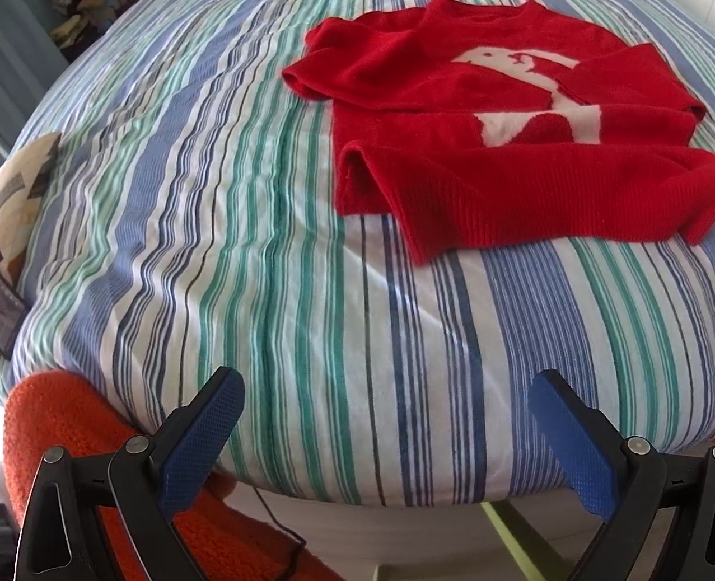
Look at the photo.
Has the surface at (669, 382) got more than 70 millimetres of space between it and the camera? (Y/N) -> Y
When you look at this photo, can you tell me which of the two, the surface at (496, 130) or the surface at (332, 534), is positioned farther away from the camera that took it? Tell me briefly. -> That's the surface at (332, 534).
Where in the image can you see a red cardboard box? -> I can't spot any red cardboard box.
